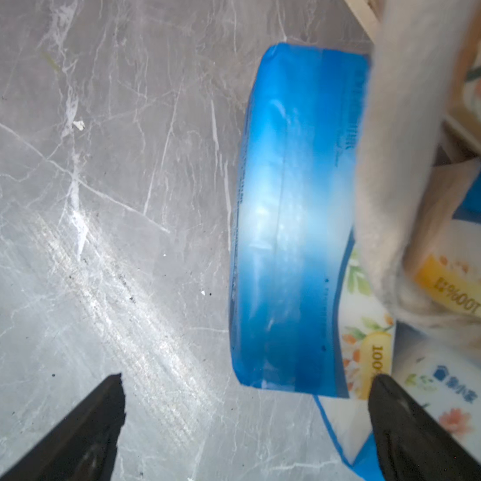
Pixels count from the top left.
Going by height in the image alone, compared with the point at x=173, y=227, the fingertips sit lower.
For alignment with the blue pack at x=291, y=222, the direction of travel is right.
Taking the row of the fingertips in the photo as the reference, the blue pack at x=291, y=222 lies above it.
